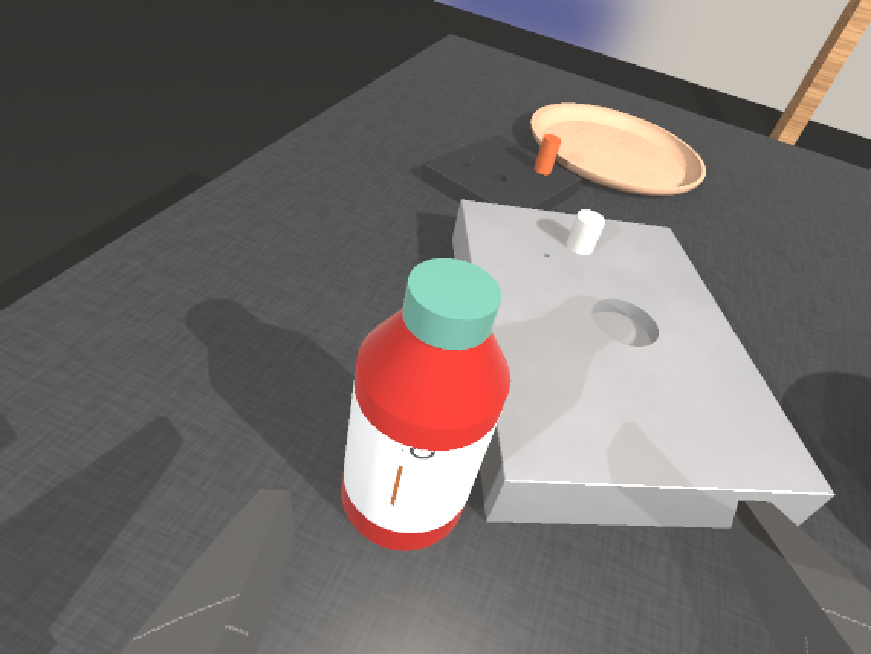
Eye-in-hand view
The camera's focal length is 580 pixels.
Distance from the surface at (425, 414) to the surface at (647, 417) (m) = 0.139 m
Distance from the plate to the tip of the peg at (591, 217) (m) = 0.022 m
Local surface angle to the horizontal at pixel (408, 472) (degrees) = 90 degrees
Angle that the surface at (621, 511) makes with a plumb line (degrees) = 0 degrees
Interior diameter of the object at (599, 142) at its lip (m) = 0.171 m
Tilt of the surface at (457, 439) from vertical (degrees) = 0 degrees
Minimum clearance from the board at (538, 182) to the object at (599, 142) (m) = 0.014 m
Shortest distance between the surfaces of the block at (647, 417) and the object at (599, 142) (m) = 0.091 m
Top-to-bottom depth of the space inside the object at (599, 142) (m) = 0.013 m
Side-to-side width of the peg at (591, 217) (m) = 0.018 m
